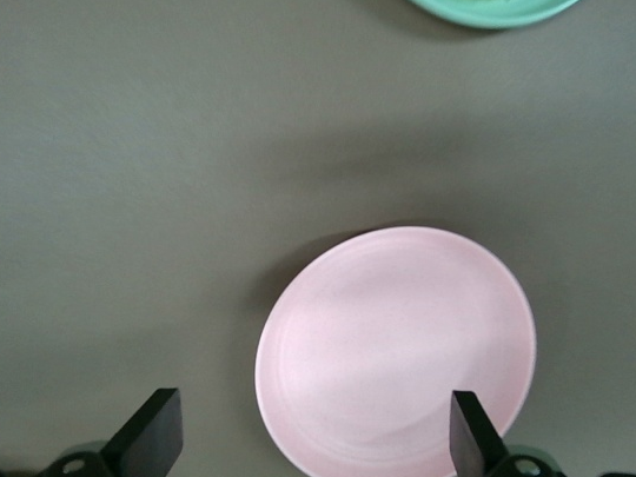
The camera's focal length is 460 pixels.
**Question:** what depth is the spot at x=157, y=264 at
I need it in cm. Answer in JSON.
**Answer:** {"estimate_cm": 30.5}

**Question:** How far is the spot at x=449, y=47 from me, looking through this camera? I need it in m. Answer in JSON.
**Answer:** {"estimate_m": 0.296}

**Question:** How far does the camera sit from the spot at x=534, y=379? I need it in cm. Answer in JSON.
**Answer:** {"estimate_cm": 35.4}

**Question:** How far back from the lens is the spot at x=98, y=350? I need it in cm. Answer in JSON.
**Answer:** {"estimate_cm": 31.2}

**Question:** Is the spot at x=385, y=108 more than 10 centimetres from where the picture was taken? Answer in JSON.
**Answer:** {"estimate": true}

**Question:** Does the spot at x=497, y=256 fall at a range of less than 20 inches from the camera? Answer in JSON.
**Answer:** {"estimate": true}

